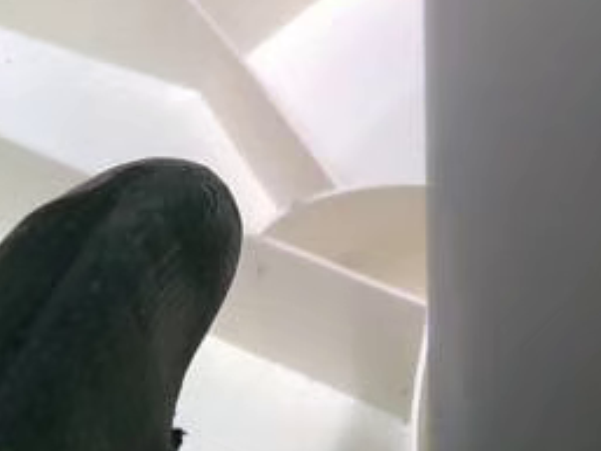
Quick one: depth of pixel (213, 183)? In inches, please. 3.8
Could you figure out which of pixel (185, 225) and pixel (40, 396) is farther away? pixel (185, 225)
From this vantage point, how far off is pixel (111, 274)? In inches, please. 3.0
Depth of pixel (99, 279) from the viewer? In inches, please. 2.9
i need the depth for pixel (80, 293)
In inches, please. 2.9
